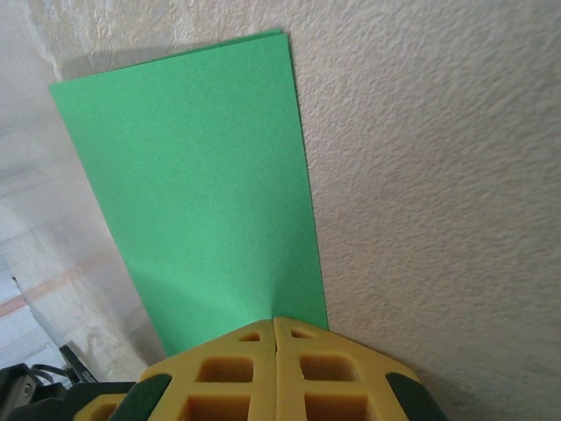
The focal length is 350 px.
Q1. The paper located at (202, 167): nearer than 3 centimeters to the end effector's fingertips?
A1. No.

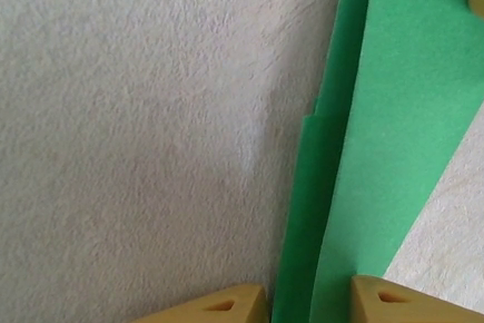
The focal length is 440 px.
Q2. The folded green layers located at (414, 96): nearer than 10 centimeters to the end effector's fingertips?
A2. Yes.

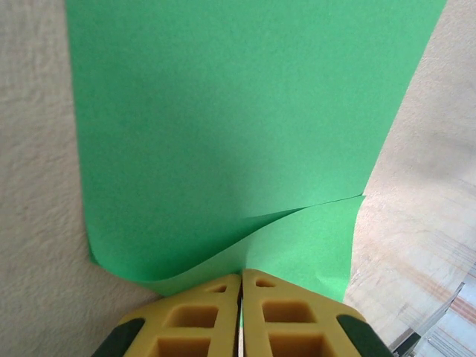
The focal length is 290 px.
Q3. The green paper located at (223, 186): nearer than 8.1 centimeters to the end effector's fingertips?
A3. Yes.

